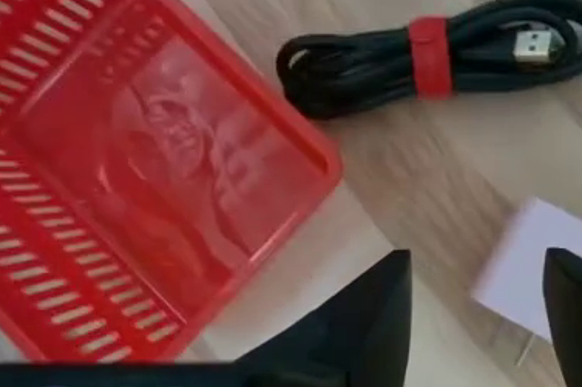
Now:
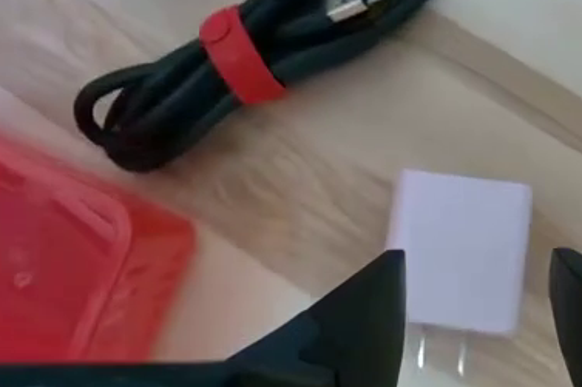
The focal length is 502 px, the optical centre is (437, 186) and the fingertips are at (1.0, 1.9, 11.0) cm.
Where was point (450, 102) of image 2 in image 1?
[571, 151]
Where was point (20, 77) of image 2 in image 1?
out of view
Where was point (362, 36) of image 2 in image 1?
[530, 78]
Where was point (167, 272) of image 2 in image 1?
[302, 204]
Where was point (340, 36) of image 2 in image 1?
[513, 72]
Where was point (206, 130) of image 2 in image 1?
[376, 105]
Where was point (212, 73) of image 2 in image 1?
[406, 66]
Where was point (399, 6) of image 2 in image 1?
[570, 66]
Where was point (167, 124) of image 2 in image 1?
[351, 92]
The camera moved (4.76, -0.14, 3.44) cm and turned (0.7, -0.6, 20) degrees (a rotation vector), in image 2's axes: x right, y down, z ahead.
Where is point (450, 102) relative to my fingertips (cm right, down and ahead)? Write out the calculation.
In image 1: (571, 151)
Lens distortion: small
Corrected for the turn = (571, 151) rotated by (-0.7, 0.6, -20) degrees = (557, 112)
Shift in x = 557 − 450 = 107 px
Pixels from centre = 557 − 437 = 120 px
Depth = (focal length × move right − pixels from centre × move ahead) ÷ shift = (502 × 4.76 − 120 × 3.44) ÷ 107 = (2389.52 − 412.8) ÷ 107 = 1976.72 ÷ 107 = 18.5 cm
Right of the camera = (x − centre x) × depth ÷ focal length = (450 − 437) × 18.5 ÷ 502 = 0.5 cm
Down from the camera = (y − centre y) × depth ÷ focal length = (102 − 186) × 18.5 ÷ 502 = -3.1 cm
Offset = (right, down, depth) − fingertips = (0.5, -3.1, 18.5) − (1.0, 1.9, 11.0) = (-0.5, -5.0, 7.5) cm
Is that point where the fingertips would close? no
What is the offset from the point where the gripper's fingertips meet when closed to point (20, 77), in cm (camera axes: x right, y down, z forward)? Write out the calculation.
In image 1: out of view, so can't triangulate
Depth ≈ 19.3 cm
Right of the camera ≈ -16.3 cm
Down from the camera ≈ -4.2 cm
Offset = (right, down, depth) − fingertips = (-16.3, -4.2, 19.3) − (1.0, 1.9, 11.0) = (-17.3, -6.1, 8.3) cm
Is that point where the fingertips would close? no
